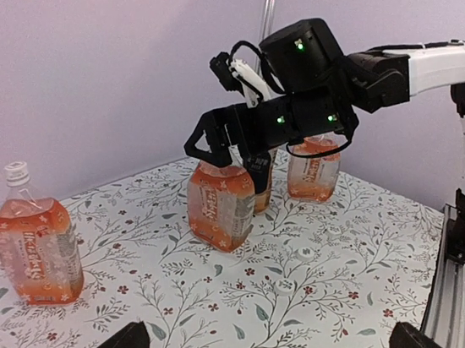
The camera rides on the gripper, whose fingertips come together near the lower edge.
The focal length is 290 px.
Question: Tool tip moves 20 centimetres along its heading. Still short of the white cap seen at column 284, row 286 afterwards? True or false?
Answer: true

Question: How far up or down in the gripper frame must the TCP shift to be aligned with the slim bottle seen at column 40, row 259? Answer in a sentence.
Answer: The gripper's vertical error to the slim bottle seen at column 40, row 259, expressed in its own frame, is 10.5 centimetres down.

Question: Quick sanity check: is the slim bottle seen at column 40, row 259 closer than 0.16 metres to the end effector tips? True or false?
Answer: false

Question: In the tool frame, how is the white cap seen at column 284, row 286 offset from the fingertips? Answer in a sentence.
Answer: The hand-frame displacement from the fingertips to the white cap seen at column 284, row 286 is 2.4 centimetres to the right, 22.0 centimetres down and 26.3 centimetres forward.

